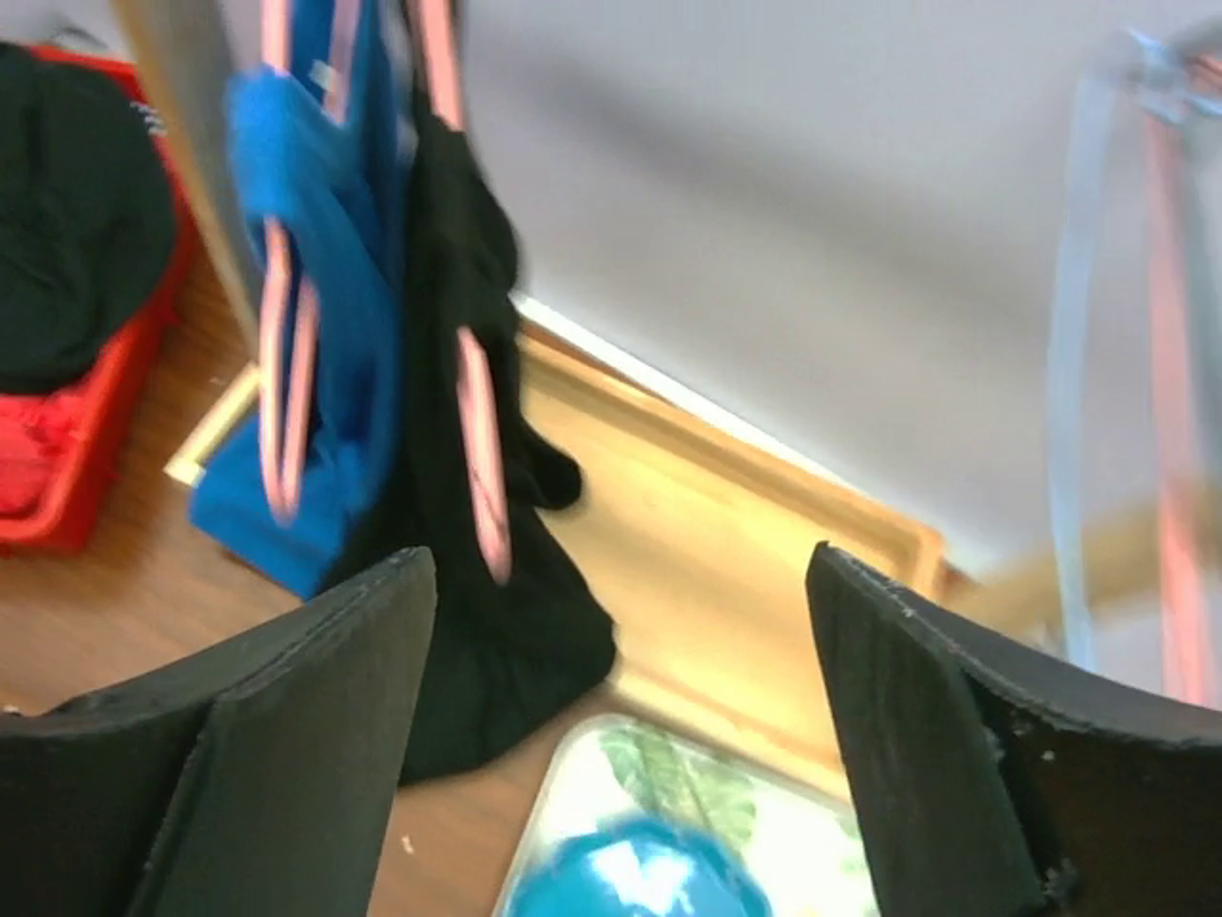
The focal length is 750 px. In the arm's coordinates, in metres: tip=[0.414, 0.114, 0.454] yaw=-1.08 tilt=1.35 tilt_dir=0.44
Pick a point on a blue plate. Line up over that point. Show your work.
Blue plate: at (646, 868)
Where the gripper would land: (501, 771)
Offset right in the image ≈ 0.102 m
Offset up in the image ≈ -0.062 m
Image right, in the arm's axes = (cos(yaw), sin(yaw)) = (cos(-1.08), sin(-1.08)) = (0.471, -0.882)
Image up, in the arm's axes = (-sin(yaw), cos(yaw)) = (0.882, 0.471)
Move = offset right × image right + offset up × image up = 0.102 × (0.471, -0.882) + (-0.062) × (0.882, 0.471) = (-0.007, -0.119) m
New position = tip + move = (0.414, 0.114) + (-0.007, -0.119) = (0.407, -0.005) m
Length of the move = √((-0.007)² + (-0.119)²) = 0.119 m
Lined up already (within 0.02 m)? 0.119 ≥ 0.02, so no
